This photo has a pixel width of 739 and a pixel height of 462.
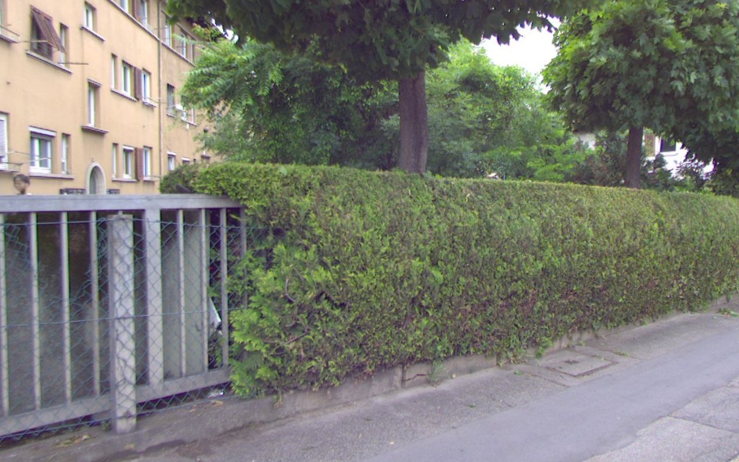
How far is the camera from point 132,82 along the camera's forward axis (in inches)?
878

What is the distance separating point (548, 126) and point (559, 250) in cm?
819

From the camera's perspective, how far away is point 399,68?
4523 millimetres

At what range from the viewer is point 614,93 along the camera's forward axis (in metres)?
7.26

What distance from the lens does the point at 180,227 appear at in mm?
3479

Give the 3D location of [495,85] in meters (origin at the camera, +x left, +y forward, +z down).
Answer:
(-2.67, 12.60, -2.97)

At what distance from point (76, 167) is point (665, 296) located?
636 inches

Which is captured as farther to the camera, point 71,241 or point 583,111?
point 583,111

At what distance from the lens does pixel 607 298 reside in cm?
648

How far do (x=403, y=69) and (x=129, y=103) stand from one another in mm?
19913

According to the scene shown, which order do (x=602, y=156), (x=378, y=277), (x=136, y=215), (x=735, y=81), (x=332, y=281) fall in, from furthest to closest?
(x=602, y=156) > (x=735, y=81) > (x=378, y=277) > (x=332, y=281) > (x=136, y=215)

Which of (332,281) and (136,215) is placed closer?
(136,215)

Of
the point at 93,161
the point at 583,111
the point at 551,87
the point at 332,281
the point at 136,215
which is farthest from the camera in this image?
the point at 93,161

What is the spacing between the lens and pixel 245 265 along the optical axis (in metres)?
3.63

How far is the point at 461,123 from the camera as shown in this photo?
11527mm

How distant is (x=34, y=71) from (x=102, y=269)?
14439 millimetres

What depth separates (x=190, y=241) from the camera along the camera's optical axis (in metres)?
3.58

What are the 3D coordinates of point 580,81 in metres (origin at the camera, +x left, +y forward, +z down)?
(-2.60, 7.27, -1.77)

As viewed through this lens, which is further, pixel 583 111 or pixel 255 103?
pixel 255 103

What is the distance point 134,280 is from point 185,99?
10339mm

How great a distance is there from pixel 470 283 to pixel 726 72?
4.47m

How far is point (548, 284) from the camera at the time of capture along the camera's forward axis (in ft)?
18.4

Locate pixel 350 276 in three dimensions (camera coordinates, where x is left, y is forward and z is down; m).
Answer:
(0.12, 3.90, 0.28)
